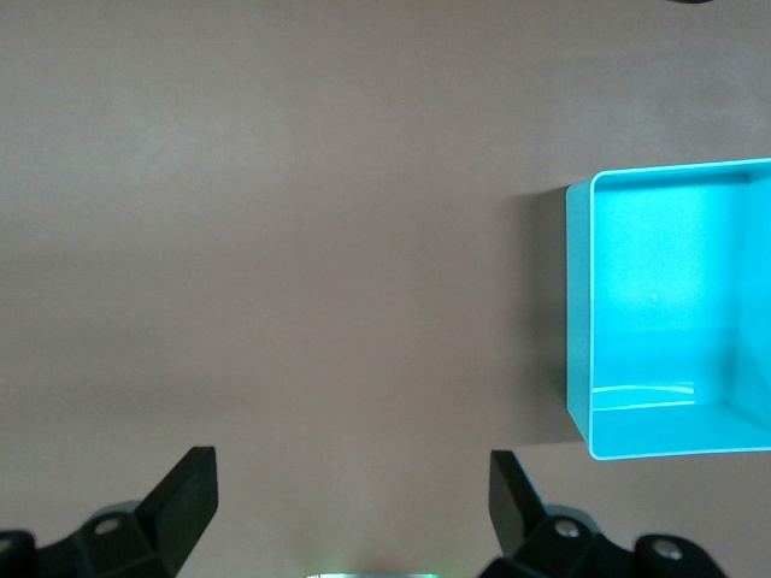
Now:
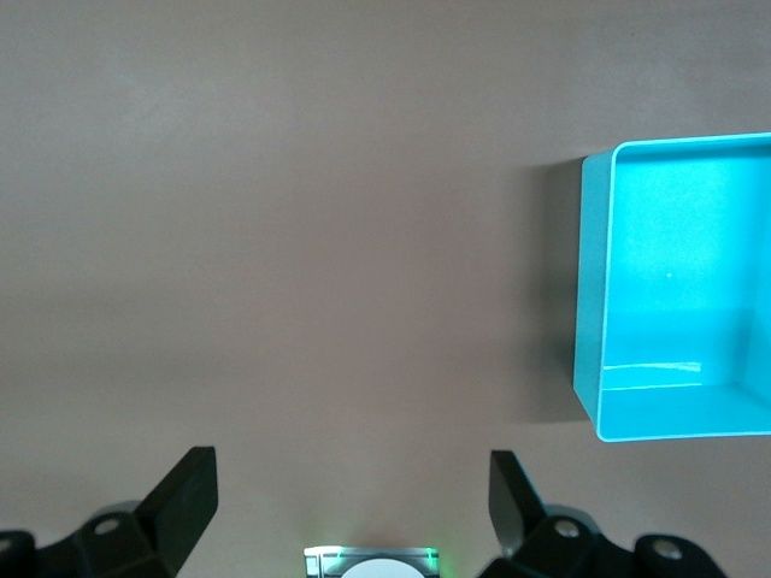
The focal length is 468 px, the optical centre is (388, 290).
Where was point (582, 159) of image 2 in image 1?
[565, 188]
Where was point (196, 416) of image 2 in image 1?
[199, 441]
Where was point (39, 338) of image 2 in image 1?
[47, 367]
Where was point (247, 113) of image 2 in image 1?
[249, 151]
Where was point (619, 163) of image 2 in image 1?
[598, 191]
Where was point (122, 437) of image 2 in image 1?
[125, 464]
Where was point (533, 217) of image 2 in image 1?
[521, 243]
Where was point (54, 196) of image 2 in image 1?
[67, 230]
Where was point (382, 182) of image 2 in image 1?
[377, 212]
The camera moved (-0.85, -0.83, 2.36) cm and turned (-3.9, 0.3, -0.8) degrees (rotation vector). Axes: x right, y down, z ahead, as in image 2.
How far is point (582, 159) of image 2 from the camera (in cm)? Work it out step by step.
Match in image 1: (565, 188)
Lens distortion: small
Without the rotation = (565, 188) rotated by (3.9, -0.3, 0.8) degrees = (567, 157)
Parallax in x = 567 - 582 = -15 px
Pixels from centre = 567 - 388 = 179 px
Depth = (focal length · move right - pixels from centre · move ahead) / parallax = (468 · (-0.85) - 179 · 2.36) / (-15) = (-397.8 - 422.44) / (-15) = -820.24 / (-15) = 54.7 cm
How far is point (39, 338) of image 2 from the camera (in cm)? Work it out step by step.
Match in image 1: (47, 367)
Lens distortion: small
Without the rotation = (47, 367) rotated by (3.9, -0.3, 0.8) degrees = (45, 330)
Parallax in y = 330 - 338 = -8 px, too small to triangulate
Estimated depth ≈ 60.5 cm
